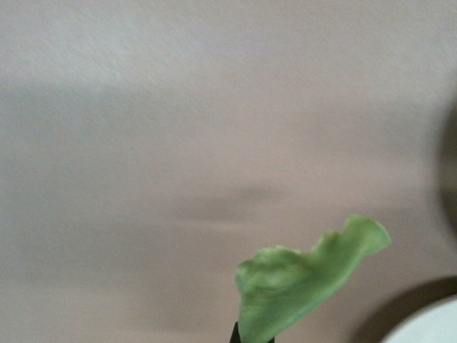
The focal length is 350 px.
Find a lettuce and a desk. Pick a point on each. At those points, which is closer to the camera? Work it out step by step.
Lettuce: pixel (296, 285), depth ≈ 13.6 cm
Desk: pixel (165, 136), depth ≈ 23.1 cm
Depths: 13.6 < 23.1
Closer: lettuce
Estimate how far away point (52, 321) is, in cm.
28.8
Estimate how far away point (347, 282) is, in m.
0.263
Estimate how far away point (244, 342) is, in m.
0.135
